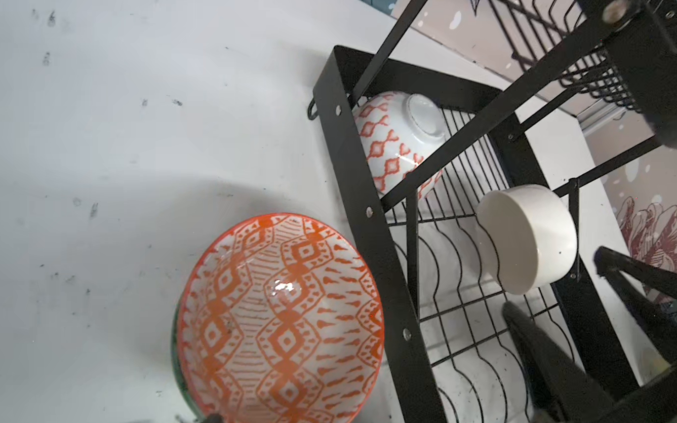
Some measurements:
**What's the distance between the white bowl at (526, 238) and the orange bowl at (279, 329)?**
0.245 m

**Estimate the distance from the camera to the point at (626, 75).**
0.131 m

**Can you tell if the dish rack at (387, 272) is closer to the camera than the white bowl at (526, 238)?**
yes

